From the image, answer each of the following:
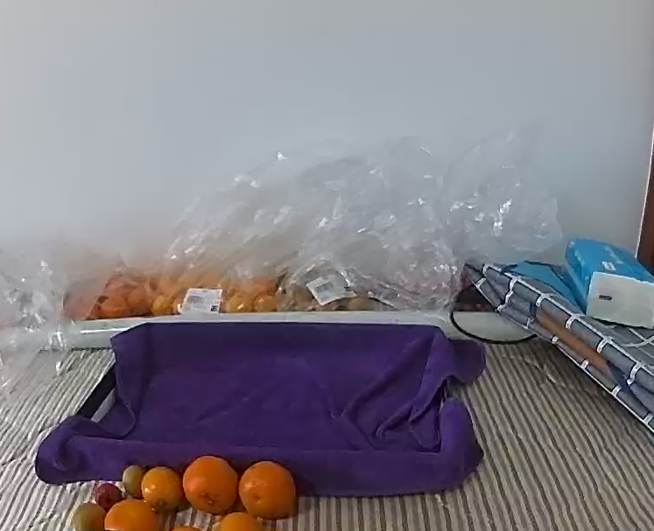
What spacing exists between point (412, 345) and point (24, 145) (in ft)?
1.970

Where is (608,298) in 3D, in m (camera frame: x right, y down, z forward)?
(0.311, 0.026, 0.542)

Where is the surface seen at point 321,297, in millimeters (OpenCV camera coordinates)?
(-6, 38, 632)

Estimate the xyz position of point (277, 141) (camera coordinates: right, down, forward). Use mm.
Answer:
(-65, -162, 687)

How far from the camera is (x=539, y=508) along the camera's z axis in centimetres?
35.0

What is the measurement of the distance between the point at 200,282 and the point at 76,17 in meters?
0.410

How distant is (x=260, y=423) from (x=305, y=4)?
49.7 centimetres

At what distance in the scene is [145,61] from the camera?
644 mm

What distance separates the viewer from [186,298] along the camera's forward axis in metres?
0.668

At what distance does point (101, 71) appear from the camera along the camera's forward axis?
64.6 centimetres

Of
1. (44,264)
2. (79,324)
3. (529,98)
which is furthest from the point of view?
(529,98)

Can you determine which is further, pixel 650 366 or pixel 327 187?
pixel 327 187

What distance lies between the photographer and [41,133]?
2.207ft

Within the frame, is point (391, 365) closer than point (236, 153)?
Yes

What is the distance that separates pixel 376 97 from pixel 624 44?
1.168ft

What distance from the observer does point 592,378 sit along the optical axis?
50.9 cm

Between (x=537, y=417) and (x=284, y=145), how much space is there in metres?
0.449

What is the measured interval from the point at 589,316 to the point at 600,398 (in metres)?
0.111

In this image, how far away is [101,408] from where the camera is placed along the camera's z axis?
1.559ft

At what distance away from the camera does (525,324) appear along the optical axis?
551mm

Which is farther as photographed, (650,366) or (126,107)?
(126,107)

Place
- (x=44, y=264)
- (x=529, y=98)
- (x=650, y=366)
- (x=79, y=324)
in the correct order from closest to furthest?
(x=650, y=366) < (x=44, y=264) < (x=79, y=324) < (x=529, y=98)

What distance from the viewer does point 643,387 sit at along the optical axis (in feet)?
1.376
